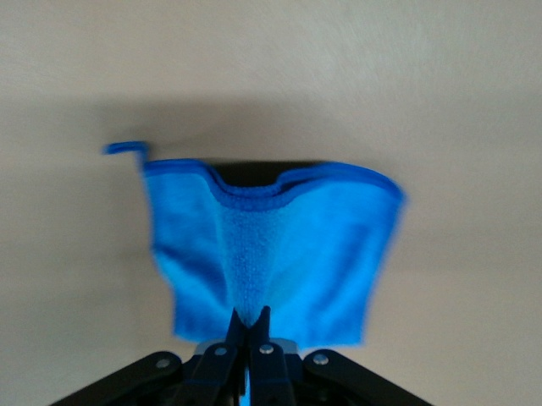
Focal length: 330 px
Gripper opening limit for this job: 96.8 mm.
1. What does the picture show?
A black gripper is at the bottom edge, pinching a blue cloth with a darker blue border and a small loop, against a plain beige surface.
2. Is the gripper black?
Yes, the gripper is black.
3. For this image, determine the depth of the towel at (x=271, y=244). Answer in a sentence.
In this image, the depth of the towel at (x=271, y=244) is roughly 188 mm.
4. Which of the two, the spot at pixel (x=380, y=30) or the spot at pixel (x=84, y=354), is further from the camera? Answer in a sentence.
Of the spot at pixel (x=380, y=30) and the spot at pixel (x=84, y=354), the more distant from the viewpoint is the spot at pixel (x=84, y=354).
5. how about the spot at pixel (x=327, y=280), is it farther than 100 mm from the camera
Yes.
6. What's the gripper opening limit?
The gripper opening limit is 96.8 mm.
